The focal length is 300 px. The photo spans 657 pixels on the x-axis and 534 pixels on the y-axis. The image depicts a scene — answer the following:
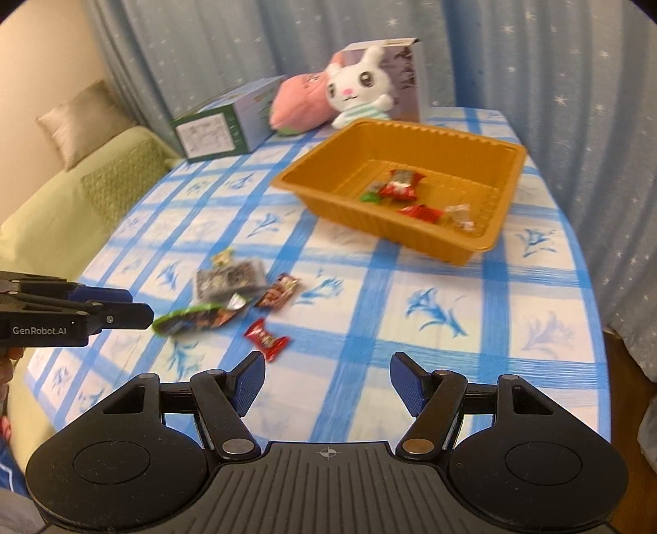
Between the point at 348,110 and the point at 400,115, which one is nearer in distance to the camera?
the point at 348,110

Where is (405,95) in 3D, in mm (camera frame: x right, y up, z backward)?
(145, 349, -480)

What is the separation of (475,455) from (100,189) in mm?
1479

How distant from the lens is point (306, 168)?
1.291 feet

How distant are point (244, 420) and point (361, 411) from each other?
0.335 ft

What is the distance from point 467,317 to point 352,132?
1.086 ft

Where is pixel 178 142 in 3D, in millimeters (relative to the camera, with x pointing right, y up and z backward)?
(-368, 353, -642)

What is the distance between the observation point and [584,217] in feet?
1.867

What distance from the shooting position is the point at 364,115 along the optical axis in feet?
1.509

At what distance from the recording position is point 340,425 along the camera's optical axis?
226 mm

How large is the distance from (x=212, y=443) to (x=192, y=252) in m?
0.417

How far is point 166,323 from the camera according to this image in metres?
0.297

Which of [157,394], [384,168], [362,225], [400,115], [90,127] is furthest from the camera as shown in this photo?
[90,127]

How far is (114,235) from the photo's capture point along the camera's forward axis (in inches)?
21.42

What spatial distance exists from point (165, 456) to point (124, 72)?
1794mm

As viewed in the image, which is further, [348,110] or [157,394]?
[348,110]

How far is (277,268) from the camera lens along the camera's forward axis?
0.363 meters

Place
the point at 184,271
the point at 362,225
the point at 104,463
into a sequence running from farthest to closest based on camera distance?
1. the point at 184,271
2. the point at 362,225
3. the point at 104,463

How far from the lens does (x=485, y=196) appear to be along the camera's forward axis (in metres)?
0.358

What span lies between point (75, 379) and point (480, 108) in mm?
981

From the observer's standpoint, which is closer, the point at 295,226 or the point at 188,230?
the point at 295,226

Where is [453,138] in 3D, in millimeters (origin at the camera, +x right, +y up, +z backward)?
(173, 200, -362)

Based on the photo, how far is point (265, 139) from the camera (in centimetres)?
65.7
